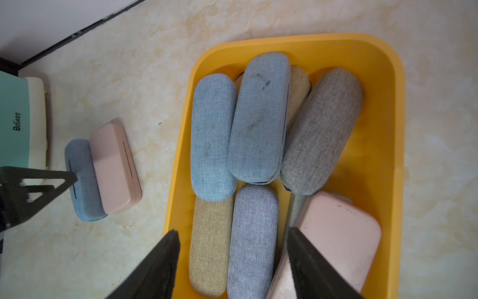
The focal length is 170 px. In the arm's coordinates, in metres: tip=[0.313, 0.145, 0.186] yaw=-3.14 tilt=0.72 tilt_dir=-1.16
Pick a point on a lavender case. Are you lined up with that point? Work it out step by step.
Lavender case: pixel (253, 232)
Where the gripper would land if lowered vertically: (268, 205)
Error right in the image ~ -0.019 m
Error up in the image ~ -0.033 m
Image right, in the arm's axes = (cos(yaw), sin(yaw)) = (cos(-3.14), sin(-3.14)) = (-1.000, -0.002)
Image up, in the arm's axes = (-sin(yaw), cos(yaw)) = (0.002, -1.000)
Move = error right * image right + error up * image up = -0.019 * (-1.000, -0.002) + (-0.033) * (0.002, -1.000) = (0.019, 0.033) m
Target = tip + move = (0.313, 0.145) + (0.019, 0.033) = (0.332, 0.178) m
Length of the move = sqrt(0.019**2 + 0.033**2) = 0.038 m
Lined up (within 0.02 m)? 0.038 >= 0.02, so no
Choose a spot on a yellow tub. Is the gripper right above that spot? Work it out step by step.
Yellow tub: pixel (388, 129)
Where the gripper would land if lowered vertically: (268, 205)
Error right in the image ~ 0.129 m
Error up in the image ~ 0.081 m
Image right, in the arm's axes = (cos(yaw), sin(yaw)) = (cos(-3.14), sin(-3.14)) = (-1.000, -0.002)
Image up, in the arm's axes = (-sin(yaw), cos(yaw)) = (0.002, -1.000)
Move = error right * image right + error up * image up = 0.129 * (-1.000, -0.002) + 0.081 * (0.002, -1.000) = (-0.129, -0.081) m
Target = tip + move = (0.313, 0.145) + (-0.129, -0.081) = (0.184, 0.064) m
Length of the move = sqrt((-0.129)**2 + (-0.081)**2) = 0.152 m
Lined up (within 0.02 m)? 0.152 >= 0.02, so no
